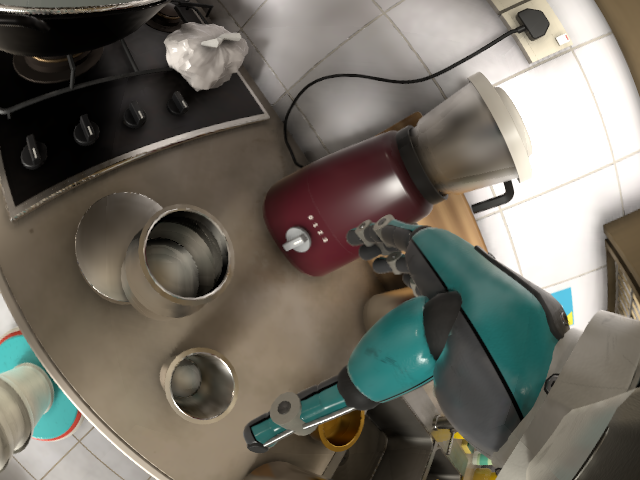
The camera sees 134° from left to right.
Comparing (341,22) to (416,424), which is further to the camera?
(416,424)

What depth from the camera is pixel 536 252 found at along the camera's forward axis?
405 millimetres

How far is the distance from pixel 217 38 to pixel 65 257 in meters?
0.369

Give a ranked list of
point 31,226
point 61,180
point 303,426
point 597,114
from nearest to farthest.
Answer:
point 303,426
point 31,226
point 61,180
point 597,114

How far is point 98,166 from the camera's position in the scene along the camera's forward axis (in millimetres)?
243

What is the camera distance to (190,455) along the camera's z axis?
220mm

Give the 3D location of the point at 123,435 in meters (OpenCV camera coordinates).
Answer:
(-0.205, 0.204, 0.180)

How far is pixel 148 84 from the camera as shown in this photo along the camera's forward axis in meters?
0.316

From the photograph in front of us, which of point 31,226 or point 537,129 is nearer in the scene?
point 31,226

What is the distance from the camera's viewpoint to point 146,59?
1.048ft

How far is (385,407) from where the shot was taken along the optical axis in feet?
1.907

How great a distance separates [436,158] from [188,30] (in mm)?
425

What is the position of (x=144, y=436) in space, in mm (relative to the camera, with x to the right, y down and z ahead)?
(-188, 210, 196)

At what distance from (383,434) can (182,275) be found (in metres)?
0.765

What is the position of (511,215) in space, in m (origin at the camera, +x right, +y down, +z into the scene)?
(0.343, -0.044, 0.405)

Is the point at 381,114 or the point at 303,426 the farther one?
the point at 381,114

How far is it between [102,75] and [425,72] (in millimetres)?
505

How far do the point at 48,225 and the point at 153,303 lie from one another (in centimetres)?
18.7

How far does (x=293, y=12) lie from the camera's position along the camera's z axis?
1.314ft

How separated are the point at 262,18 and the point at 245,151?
0.313 meters

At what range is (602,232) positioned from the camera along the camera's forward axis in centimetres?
31.1

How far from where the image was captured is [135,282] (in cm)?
16.1

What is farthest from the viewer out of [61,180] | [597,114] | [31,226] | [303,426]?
[597,114]
